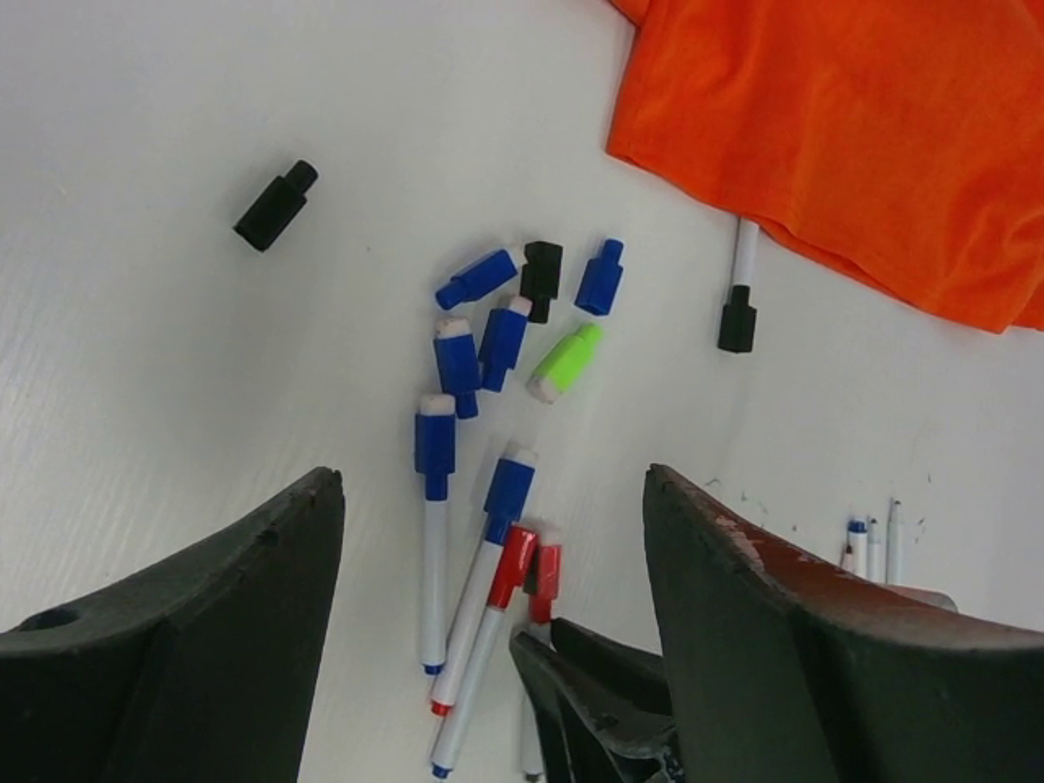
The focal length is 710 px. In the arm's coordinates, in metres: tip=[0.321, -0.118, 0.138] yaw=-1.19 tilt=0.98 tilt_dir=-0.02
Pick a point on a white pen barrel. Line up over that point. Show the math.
White pen barrel: at (434, 513)
Spot straight below the gripper: (320, 442)
Error right in the picture ~ 0.045 m
Error up in the picture ~ -0.030 m
Picture right, in the arm's axes = (cos(yaw), sin(yaw)) = (cos(-1.19), sin(-1.19)) = (0.372, -0.928)
Picture up, in the arm's axes = (-sin(yaw), cos(yaw)) = (0.928, 0.372)
Move = error right * picture right + error up * picture up = 0.045 * (0.372, -0.928) + (-0.030) * (0.928, 0.372) = (-0.011, -0.053) m
Target = tip + move = (0.321, -0.118) + (-0.011, -0.053) = (0.310, -0.171) m
Length of the move = sqrt((-0.011)**2 + (-0.053)**2) = 0.054 m
Lined up before the move (within 0.02 m)? 0.054 >= 0.02, so no
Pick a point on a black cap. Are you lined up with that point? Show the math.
Black cap: at (736, 317)
Spot straight below the gripper: (320, 442)
Error right in the picture ~ 0.208 m
Error up in the picture ~ 0.054 m
Picture right, in the arm's axes = (cos(yaw), sin(yaw)) = (cos(-1.19), sin(-1.19)) = (0.372, -0.928)
Picture up, in the arm's axes = (-sin(yaw), cos(yaw)) = (0.928, 0.372)
Move = error right * picture right + error up * picture up = 0.208 * (0.372, -0.928) + 0.054 * (0.928, 0.372) = (0.127, -0.173) m
Target = tip + move = (0.321, -0.118) + (0.127, -0.173) = (0.448, -0.291) m
Length of the move = sqrt(0.127**2 + (-0.173)**2) = 0.215 m
Lined up (within 0.02 m)? 0.215 >= 0.02, so no
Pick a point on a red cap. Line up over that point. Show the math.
Red cap: at (521, 545)
Spot straight below the gripper: (320, 442)
Error right in the picture ~ 0.082 m
Error up in the picture ~ -0.047 m
Picture right, in the arm's axes = (cos(yaw), sin(yaw)) = (cos(-1.19), sin(-1.19)) = (0.372, -0.928)
Picture up, in the arm's axes = (-sin(yaw), cos(yaw)) = (0.928, 0.372)
Move = error right * picture right + error up * picture up = 0.082 * (0.372, -0.928) + (-0.047) * (0.928, 0.372) = (-0.013, -0.094) m
Target = tip + move = (0.321, -0.118) + (-0.013, -0.094) = (0.308, -0.212) m
Length of the move = sqrt((-0.013)**2 + (-0.094)**2) = 0.095 m
Lined up before the move (within 0.02 m)? 0.095 >= 0.02, so no
